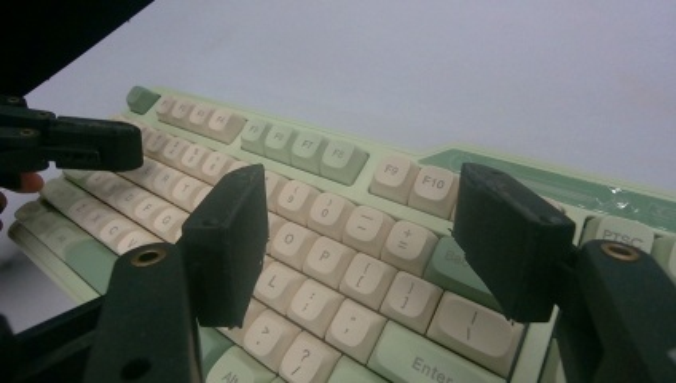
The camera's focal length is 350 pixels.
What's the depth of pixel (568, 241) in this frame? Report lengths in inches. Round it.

Looks like 3 inches.

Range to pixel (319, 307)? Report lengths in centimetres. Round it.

That's 13 centimetres.

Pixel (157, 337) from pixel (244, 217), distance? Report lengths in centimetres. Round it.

It's about 3 centimetres.

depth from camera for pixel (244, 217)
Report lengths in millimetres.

It's about 79 millimetres away.

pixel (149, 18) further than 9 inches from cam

yes

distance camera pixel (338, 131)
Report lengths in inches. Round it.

Roughly 9 inches from the viewpoint.

